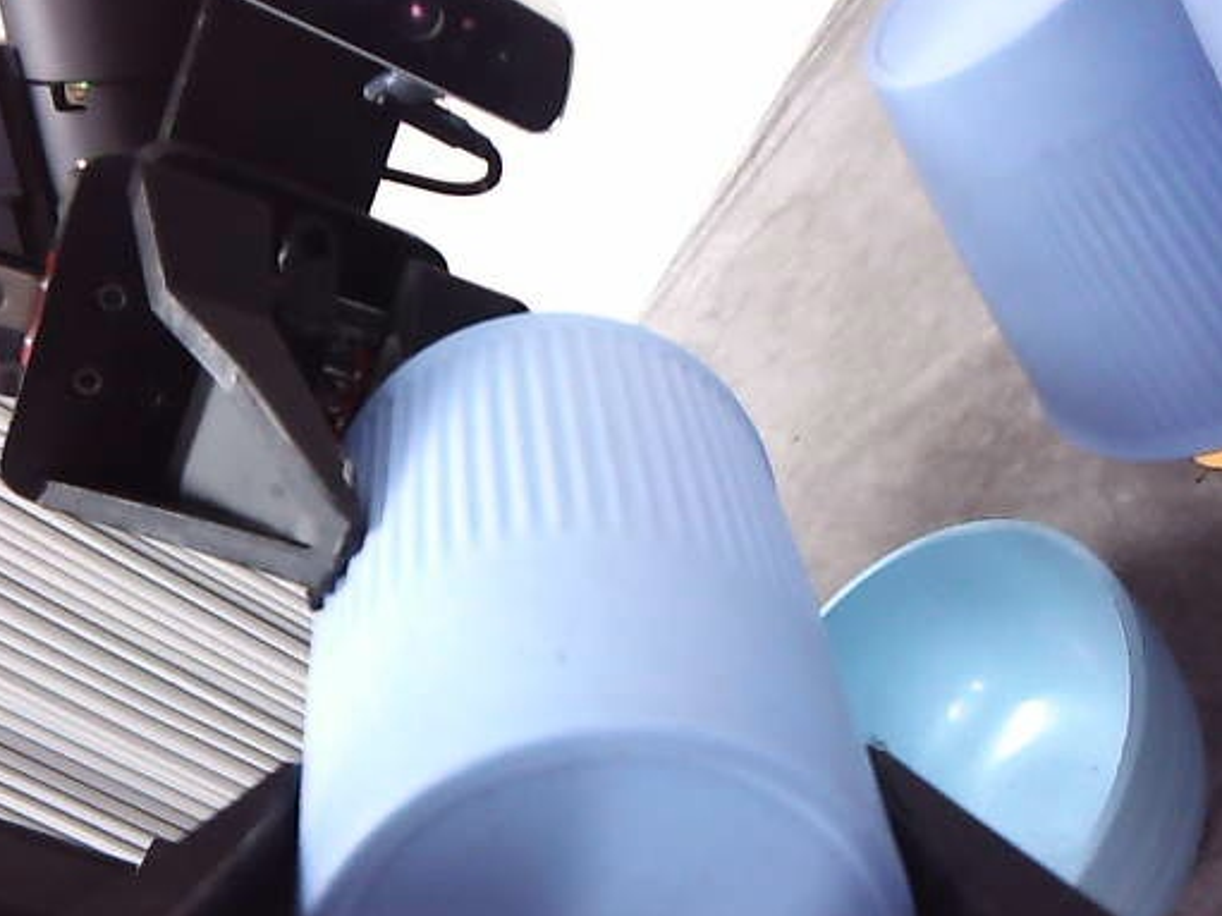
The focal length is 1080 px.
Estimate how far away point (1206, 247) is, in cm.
20.9
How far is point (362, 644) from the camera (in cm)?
10.3
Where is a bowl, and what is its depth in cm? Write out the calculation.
Pixel: (1019, 682)
Edge pixels: (871, 567), (1203, 806)
Size in the image = √((1203 − 871)² + (806 − 567)²) = 409 px
True size ≈ 9.9 cm
Depth = focal length × true size / size in the image = 1080 × 9.9 / 409 = 26.1 cm
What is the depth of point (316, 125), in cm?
19.9
